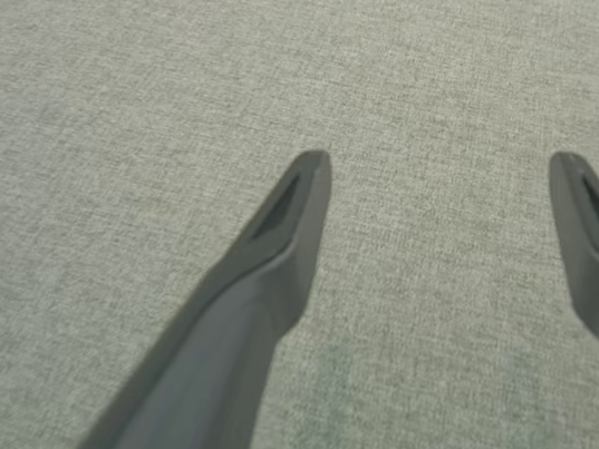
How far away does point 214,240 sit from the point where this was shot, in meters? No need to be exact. 0.17 meters
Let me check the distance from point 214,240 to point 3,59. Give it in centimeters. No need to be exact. 12 centimeters
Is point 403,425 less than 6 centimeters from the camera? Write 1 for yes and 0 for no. 0
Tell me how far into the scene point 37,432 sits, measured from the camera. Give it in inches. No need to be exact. 6 inches
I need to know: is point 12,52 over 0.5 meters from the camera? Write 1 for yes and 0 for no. 0
